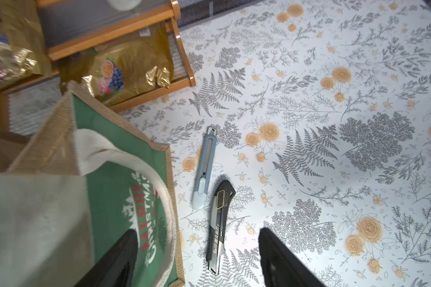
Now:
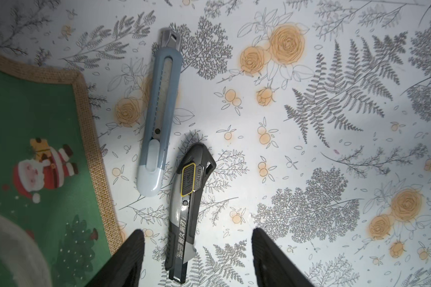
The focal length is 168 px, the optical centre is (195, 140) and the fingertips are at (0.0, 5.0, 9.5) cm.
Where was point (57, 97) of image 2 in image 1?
[159, 156]
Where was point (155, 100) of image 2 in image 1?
[203, 158]
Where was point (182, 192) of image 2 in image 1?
[217, 206]
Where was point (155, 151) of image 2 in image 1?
[203, 183]
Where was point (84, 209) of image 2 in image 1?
[164, 216]
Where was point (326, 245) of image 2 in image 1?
[316, 256]
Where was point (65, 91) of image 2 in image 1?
[162, 153]
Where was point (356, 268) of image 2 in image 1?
[345, 279]
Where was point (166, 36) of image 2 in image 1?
[209, 129]
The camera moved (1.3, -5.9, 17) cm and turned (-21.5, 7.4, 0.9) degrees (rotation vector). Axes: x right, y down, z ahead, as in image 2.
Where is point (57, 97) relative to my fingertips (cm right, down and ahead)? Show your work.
Match in image 1: (159, 156)
Lens distortion: small
Without the rotation = (159, 156) rotated by (21.5, -7.4, -0.9) degrees = (133, 92)
Disparity in x = 133 − 57 = 76 px
Pixels from centre = 133 − 195 = -62 px
Depth = (focal length × move right − pixels from centre × move ahead) ÷ disparity = (168 × 1.3 − (-62) × 17) ÷ 76 = (218.4 − (-1054)) ÷ 76 = 1272.4 ÷ 76 = 16.7 cm
Right of the camera ≈ -13.8 cm
Down from the camera ≈ -4.1 cm
From the fingertips = (right, down, depth) − fingertips = (-13.8, -4.1, 16.7) − (0.0, 5.0, 9.5) = (-13.8, -9.1, 7.2) cm
Between the fingers? no
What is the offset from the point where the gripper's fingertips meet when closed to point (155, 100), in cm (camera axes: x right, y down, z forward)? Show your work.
Match in image 1: (203, 158)
Lens distortion: small
Without the rotation = (203, 158) rotated by (21.5, -7.4, -0.9) degrees = (181, 94)
Disparity in x = 181 − 155 = 26 px
Pixels from centre = 181 − 195 = -14 px
Depth = (focal length × move right − pixels from centre × move ahead) ÷ disparity = (168 × 1.3 − (-14) × 17) ÷ 26 = (218.4 − (-238)) ÷ 26 = 456.4 ÷ 26 = 17.6 cm
Right of the camera ≈ -4.2 cm
Down from the camera ≈ -3.9 cm
From the fingertips = (right, down, depth) − fingertips = (-4.2, -3.9, 17.6) − (0.0, 5.0, 9.5) = (-4.2, -8.9, 8.1) cm
Between the fingers? no
